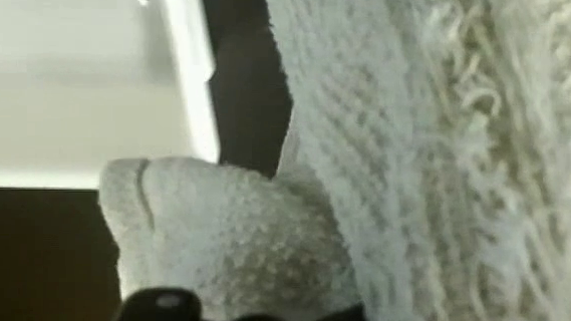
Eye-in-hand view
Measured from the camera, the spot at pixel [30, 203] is 67.6 cm away.
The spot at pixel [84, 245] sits 72.0 cm from the camera.
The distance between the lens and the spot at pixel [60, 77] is 55.4 cm.
